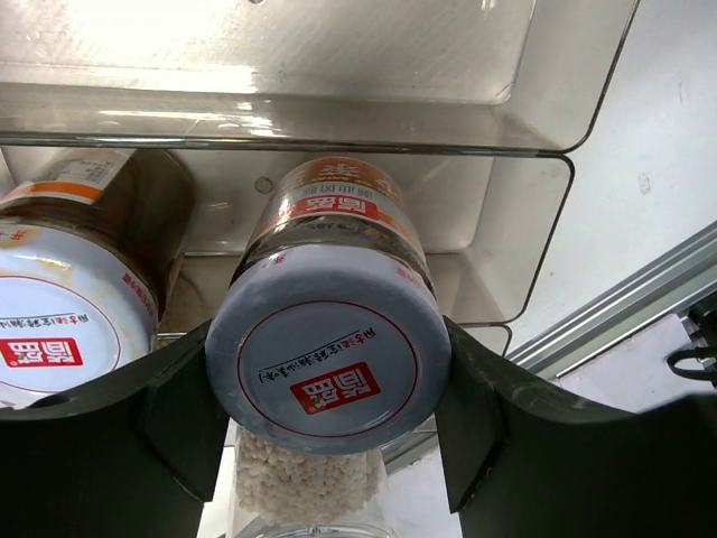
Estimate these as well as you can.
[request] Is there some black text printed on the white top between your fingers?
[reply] Yes, there is a line of black text on it.
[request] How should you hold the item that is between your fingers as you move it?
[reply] Firmly around its sides, without squeezing too hard
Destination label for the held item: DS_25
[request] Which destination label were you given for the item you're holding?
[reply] The destination label for the held item is DS_25.
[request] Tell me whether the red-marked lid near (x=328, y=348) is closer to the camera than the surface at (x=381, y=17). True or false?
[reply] True
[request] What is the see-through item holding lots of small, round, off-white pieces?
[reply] A clear container of small beads
